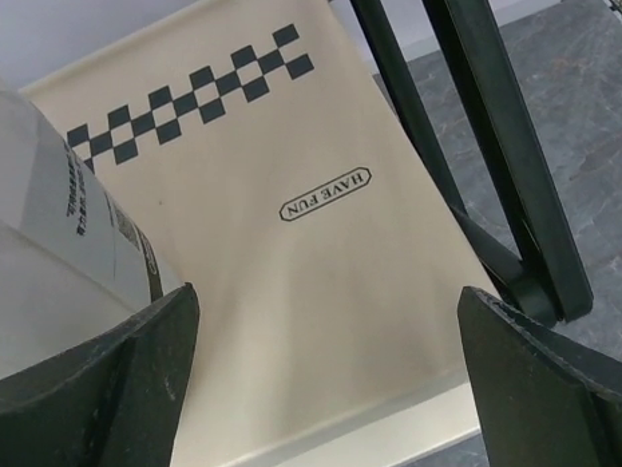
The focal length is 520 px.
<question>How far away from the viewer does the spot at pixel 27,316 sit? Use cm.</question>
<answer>12.8</answer>
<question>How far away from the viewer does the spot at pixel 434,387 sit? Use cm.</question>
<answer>17.7</answer>
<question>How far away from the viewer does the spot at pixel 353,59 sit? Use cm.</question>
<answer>24.7</answer>
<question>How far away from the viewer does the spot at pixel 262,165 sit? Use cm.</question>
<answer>23.6</answer>
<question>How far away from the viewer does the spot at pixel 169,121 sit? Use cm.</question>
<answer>26.8</answer>
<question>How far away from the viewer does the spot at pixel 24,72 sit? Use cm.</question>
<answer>48.5</answer>
